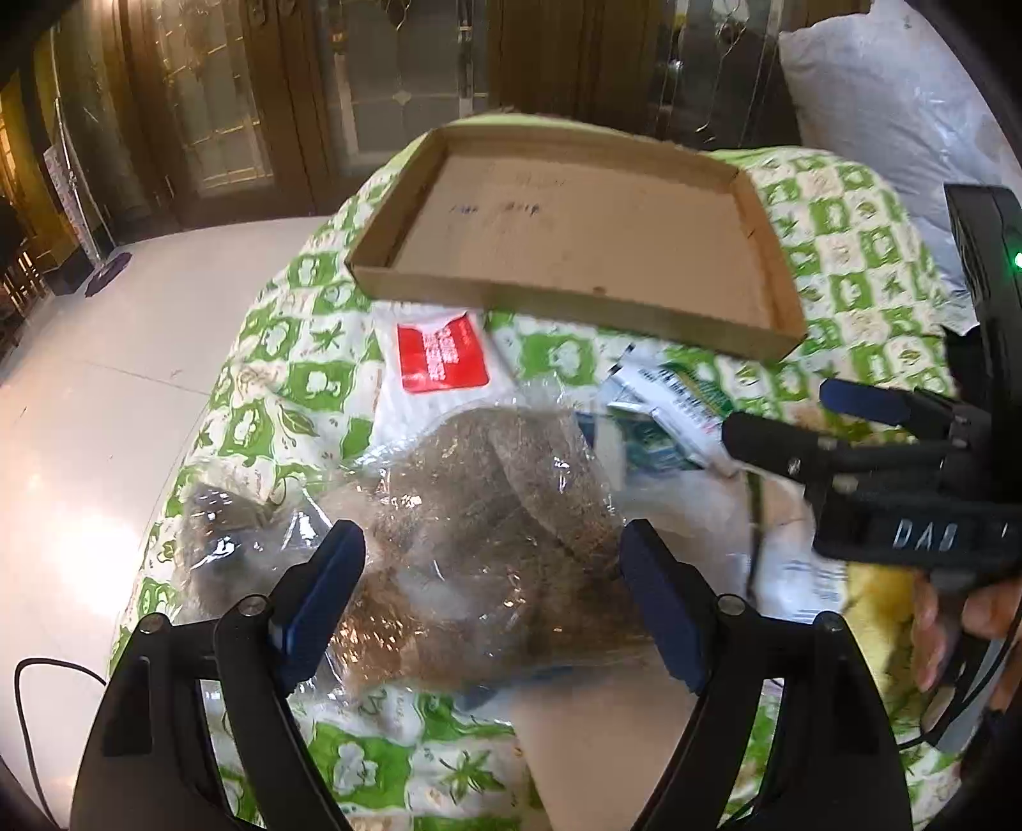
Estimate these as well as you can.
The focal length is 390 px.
Prompt: The red label width?
Response: 0.040 meters

Prompt: which is deeper the red label or the green checkered cloth
Response: the green checkered cloth

